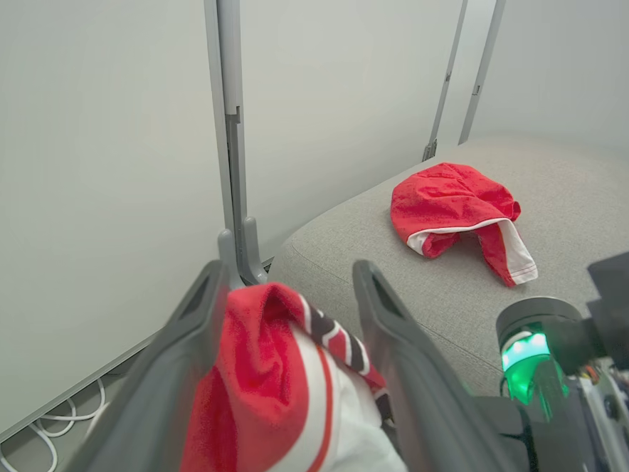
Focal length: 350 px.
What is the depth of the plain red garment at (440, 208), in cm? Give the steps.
Physical size ~ 20.3 cm
Edge pixels: (393, 192), (520, 237)
Size in pixels = sqrt((520 - 393)**2 + (237 - 192)**2) = 135 px
Depth = focal length * physical size / size in pixels = 350 * 20.3 / 135 = 52.6 cm
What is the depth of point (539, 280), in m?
0.467
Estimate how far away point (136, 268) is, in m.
0.649
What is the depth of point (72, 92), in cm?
46.6
